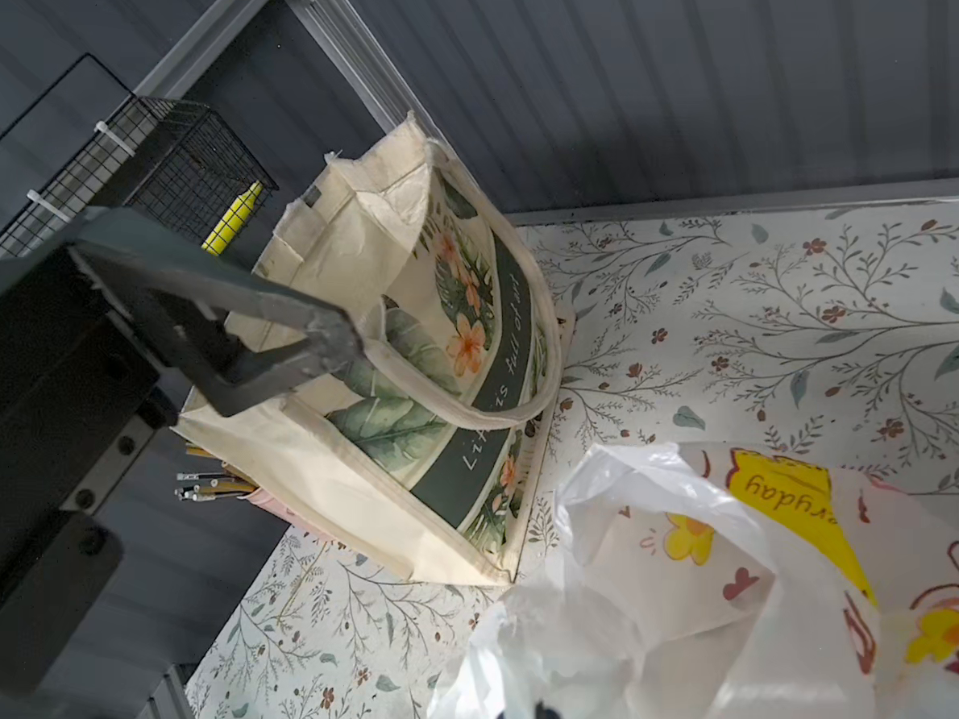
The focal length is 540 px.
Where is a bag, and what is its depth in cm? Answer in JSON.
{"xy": [400, 452], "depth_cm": 37.0}
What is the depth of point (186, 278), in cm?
14.9
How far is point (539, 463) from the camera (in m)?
0.516
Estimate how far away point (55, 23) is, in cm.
51.3
